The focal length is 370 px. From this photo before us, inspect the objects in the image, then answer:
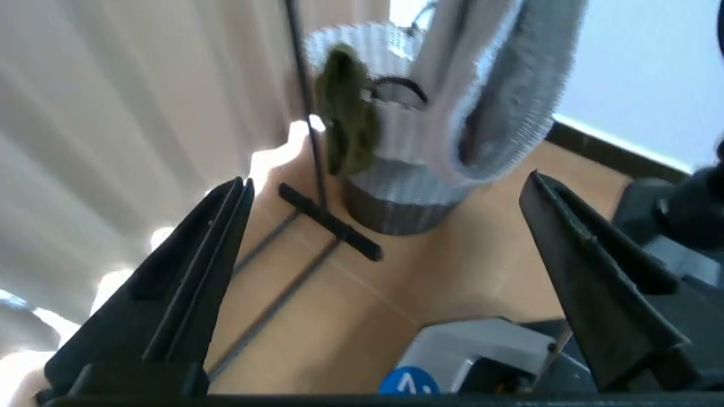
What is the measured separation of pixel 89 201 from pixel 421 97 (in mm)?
701

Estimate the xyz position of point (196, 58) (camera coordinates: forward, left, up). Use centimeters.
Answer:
(78.3, 35.4, 32.1)

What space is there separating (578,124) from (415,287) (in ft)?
2.581

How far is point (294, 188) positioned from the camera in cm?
112.0

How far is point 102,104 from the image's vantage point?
672mm

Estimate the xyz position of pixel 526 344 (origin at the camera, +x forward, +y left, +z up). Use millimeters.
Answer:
(629, -291, -240)

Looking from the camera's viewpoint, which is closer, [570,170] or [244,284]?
[244,284]

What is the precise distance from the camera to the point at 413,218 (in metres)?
0.956

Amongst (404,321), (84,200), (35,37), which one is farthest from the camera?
(404,321)

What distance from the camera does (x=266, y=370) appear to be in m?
0.828

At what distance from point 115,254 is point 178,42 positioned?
514mm

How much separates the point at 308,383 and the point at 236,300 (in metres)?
0.276

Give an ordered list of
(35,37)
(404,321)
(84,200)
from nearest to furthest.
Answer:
1. (35,37)
2. (84,200)
3. (404,321)

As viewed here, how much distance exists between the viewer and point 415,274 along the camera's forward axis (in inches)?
37.92

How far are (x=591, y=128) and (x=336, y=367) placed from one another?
1.073m

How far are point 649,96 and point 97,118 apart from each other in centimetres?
136.2

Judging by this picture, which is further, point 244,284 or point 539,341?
point 244,284

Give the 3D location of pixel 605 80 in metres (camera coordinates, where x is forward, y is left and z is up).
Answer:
(1.052, -0.720, 0.367)

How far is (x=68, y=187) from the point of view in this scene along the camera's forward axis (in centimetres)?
69.5

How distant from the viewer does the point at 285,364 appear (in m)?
0.836

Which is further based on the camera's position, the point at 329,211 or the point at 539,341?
the point at 329,211

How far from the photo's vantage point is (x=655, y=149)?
1.095m

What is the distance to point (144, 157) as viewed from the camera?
79.3cm
